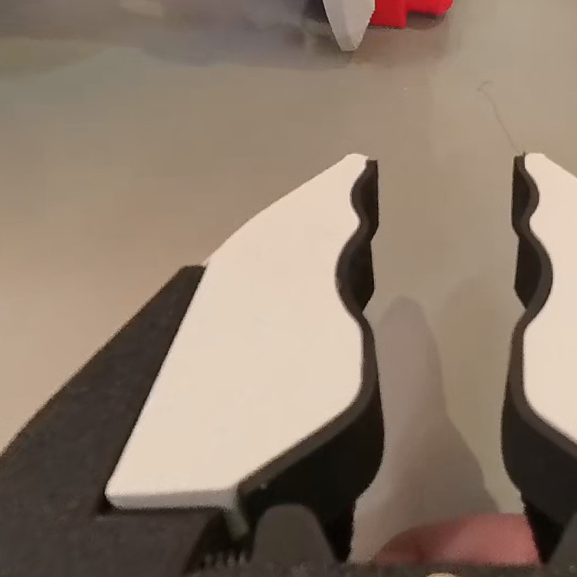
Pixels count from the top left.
Prompt: If you measured from the camera, would pixel (164, 465) or pixel (533, 221) be closer? Answer in a sentence.
Response: Between pixel (533, 221) and pixel (164, 465), the nearer to the camera turns out to be pixel (164, 465).

Prompt: How far back from the lens is pixel (103, 309)? Answer in a sentence.
Response: In this image, the depth of pixel (103, 309) is roughly 211 mm.

Prompt: How far back from the lens is pixel (42, 517)? Answer in a sentence.
Response: Pixel (42, 517) has a depth from the camera of 73 mm.

Prompt: Depth to pixel (163, 292), please. Answer in a sentence.
Response: Pixel (163, 292) appears at a camera distance of 97 mm.

Prompt: Find the distance between pixel (353, 330) and the camera. Answer in a sentence.
Response: Pixel (353, 330) sits 84 mm from the camera.

